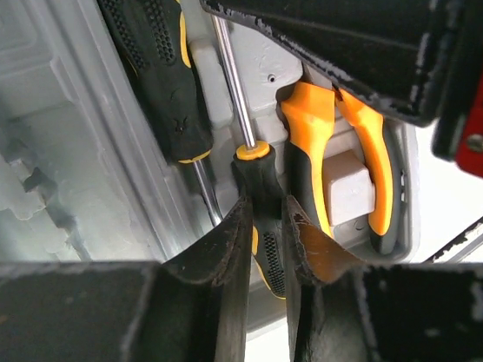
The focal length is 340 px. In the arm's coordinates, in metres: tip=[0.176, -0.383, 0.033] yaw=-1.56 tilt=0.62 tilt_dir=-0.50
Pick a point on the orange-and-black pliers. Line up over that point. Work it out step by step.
Orange-and-black pliers: pixel (307, 110)
Where the gripper would land: (265, 205)
Offset right in the picture ≈ 0.016 m
Offset up in the picture ≈ 0.042 m
Picture right, in the arm's axes = (cos(yaw), sin(yaw)) = (cos(-1.56), sin(-1.56)) = (0.011, -1.000)
Picture up, in the arm's axes = (-sin(yaw), cos(yaw)) = (1.000, 0.011)
Move = offset right × picture right + offset up × picture up = 0.016 × (0.011, -1.000) + 0.042 × (1.000, 0.011) = (0.042, -0.016) m
New position = tip + move = (0.176, -0.383) + (0.042, -0.016) = (0.218, -0.399) m
Distance to move = √(0.042² + (-0.016)²) = 0.045 m
Lined up already (within 0.02 m)? 0.045 ≥ 0.02, so no
